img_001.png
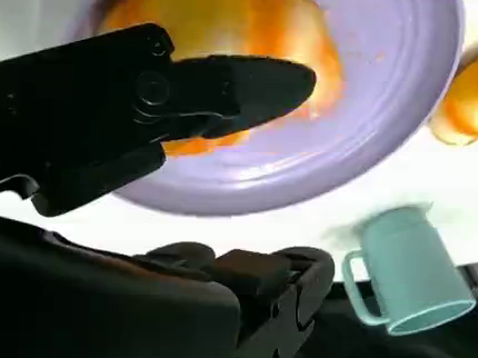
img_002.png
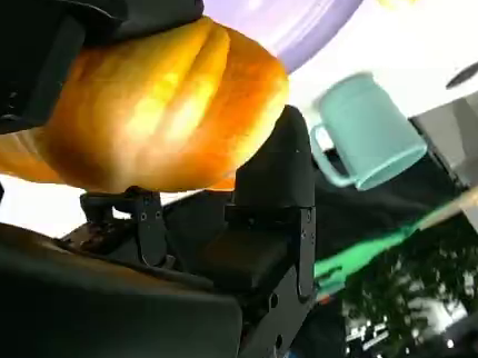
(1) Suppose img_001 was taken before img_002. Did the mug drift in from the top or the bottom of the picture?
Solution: the bottom
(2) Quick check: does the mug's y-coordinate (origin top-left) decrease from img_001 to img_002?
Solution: yes
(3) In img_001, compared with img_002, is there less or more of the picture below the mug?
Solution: less
